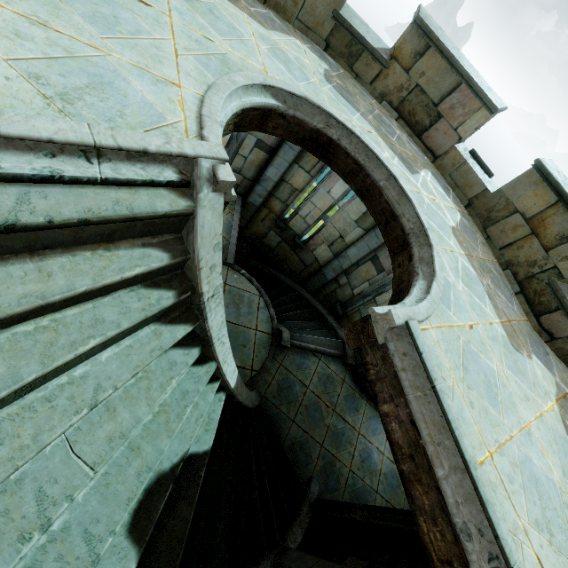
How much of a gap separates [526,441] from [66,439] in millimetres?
4399

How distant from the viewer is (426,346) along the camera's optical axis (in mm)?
2699

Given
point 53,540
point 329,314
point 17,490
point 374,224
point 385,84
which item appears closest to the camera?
point 17,490

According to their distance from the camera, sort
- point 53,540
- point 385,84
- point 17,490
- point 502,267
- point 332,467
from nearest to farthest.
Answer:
1. point 17,490
2. point 53,540
3. point 502,267
4. point 385,84
5. point 332,467

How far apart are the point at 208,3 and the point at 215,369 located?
480 centimetres

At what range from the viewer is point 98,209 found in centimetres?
181

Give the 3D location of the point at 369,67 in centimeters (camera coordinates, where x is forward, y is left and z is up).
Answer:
(605, -183, 463)

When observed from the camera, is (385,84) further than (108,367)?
Yes

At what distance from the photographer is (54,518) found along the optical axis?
6.11 ft

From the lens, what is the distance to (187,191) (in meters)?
2.29

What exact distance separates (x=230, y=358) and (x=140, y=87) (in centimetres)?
283

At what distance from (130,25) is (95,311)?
266cm

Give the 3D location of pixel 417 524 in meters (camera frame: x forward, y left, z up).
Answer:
(2.50, -1.17, -2.12)

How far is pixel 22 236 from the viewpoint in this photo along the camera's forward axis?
5.36ft

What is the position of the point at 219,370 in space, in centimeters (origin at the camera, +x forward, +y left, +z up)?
(332, 75, -101)

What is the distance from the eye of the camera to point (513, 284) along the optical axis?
5.45 meters

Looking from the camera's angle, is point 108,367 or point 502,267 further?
point 502,267

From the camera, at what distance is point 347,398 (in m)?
7.79

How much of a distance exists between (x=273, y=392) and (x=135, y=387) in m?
4.65

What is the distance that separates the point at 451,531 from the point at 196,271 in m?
2.97

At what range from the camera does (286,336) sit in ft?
24.0

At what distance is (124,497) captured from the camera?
2.29 m

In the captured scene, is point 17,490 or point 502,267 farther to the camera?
point 502,267
